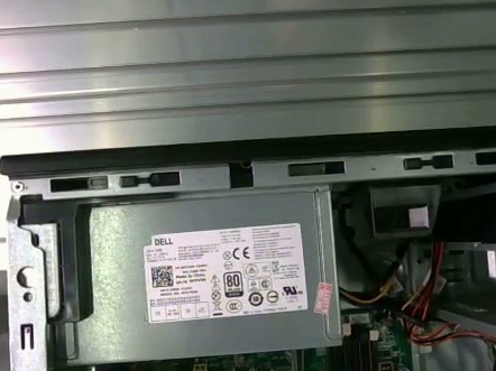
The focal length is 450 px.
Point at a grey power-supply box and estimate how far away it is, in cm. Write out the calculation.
Location: (205, 279)
Opposite edges: (92, 283), (334, 264)
Apparent size = √((334 − 92)² + (283 − 264)²) = 243 px
Real size ≈ 11.8 cm
Distance from the camera = focal length × real size / apparent size = 450 × 11.8 / 243 = 21.9 cm
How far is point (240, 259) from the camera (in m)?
0.216
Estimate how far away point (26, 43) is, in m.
0.380
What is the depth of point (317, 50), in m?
0.385
